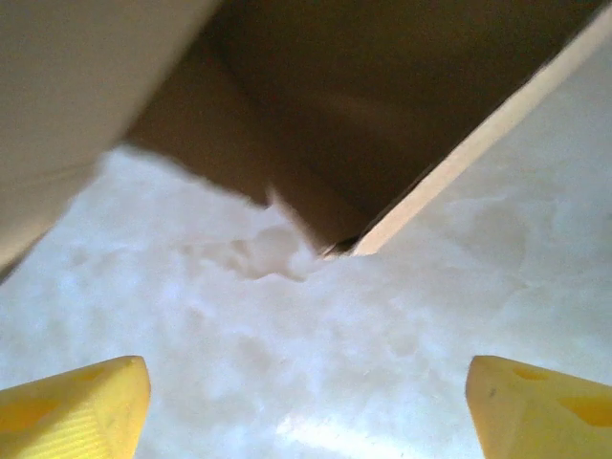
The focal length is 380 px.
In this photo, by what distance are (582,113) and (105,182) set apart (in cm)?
26.0

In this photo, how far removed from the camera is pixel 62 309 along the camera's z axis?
10.19 inches

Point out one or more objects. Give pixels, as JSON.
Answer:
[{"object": "box", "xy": [382, 96]}]

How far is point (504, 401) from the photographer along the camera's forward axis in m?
0.078

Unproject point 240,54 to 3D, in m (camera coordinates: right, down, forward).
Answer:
(-0.035, -0.096, 0.201)

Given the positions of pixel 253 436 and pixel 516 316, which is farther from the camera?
pixel 253 436

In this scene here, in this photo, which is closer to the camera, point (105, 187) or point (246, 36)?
point (246, 36)

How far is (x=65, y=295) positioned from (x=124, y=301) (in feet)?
0.195

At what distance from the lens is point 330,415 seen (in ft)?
0.566

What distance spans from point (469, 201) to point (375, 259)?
46mm

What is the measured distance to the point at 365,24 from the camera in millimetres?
168

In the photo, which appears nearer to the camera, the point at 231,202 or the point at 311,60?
the point at 311,60

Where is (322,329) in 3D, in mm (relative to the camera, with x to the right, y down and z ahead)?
(8, 45, 177)

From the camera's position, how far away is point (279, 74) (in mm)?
189

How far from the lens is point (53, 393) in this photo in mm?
71

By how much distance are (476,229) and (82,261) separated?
0.243m

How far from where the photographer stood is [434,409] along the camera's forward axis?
0.154 meters

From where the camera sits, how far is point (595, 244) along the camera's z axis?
13.4 cm
